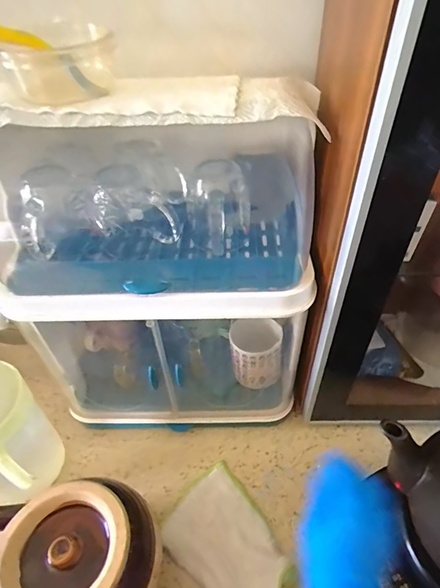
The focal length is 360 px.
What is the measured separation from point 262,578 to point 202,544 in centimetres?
8.7

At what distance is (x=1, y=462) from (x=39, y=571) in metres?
0.123

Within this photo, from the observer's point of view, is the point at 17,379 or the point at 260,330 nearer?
the point at 17,379

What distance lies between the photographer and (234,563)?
46.1cm

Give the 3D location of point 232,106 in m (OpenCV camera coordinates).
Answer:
(0.013, -0.186, 0.369)

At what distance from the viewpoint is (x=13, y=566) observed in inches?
14.37

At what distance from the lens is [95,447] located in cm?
58.4

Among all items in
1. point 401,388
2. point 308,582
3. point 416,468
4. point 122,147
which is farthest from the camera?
point 401,388

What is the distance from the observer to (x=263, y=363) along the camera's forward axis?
1.776 ft

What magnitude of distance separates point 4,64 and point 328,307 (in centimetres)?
39.1

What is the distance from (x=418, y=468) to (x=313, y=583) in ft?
0.619

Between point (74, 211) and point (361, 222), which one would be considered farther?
point (74, 211)

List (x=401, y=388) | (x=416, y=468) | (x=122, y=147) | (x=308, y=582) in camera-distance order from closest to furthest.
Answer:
(x=308, y=582) < (x=416, y=468) < (x=122, y=147) < (x=401, y=388)

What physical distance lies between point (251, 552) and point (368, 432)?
0.259 metres

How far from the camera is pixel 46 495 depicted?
0.407 meters

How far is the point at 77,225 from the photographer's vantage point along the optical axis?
1.504 ft

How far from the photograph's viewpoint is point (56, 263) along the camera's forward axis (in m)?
0.475

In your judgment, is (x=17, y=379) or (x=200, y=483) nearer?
(x=17, y=379)

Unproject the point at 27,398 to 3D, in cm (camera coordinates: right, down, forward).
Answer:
(-24.0, 13.1, 45.4)

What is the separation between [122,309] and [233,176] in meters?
0.198

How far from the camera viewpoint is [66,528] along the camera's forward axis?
399mm

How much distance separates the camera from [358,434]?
58.3cm

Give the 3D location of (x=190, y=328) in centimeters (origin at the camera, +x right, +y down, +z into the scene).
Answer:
(-5.2, 6.1, 63.7)
